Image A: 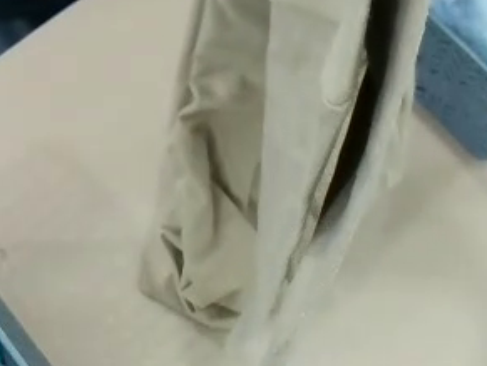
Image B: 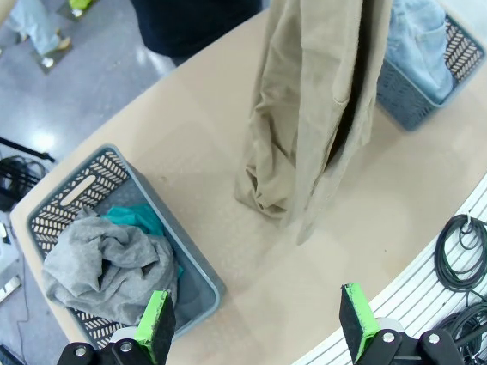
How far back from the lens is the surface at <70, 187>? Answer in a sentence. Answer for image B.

I'd estimate 45.8 centimetres.

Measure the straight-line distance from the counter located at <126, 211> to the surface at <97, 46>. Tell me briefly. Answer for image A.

Somewhere around 18.1 centimetres.

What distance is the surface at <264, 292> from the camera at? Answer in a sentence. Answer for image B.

It's roughly 50.3 centimetres from the lens.

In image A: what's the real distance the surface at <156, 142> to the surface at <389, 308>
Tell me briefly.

About 26.5 centimetres, straight-line.

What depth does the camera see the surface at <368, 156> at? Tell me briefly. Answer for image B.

54.5 centimetres, roughly.

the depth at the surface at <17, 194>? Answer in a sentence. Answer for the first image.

I'd say 54.4 centimetres.

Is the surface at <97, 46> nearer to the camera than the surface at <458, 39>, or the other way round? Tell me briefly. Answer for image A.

Going with the surface at <458, 39>.

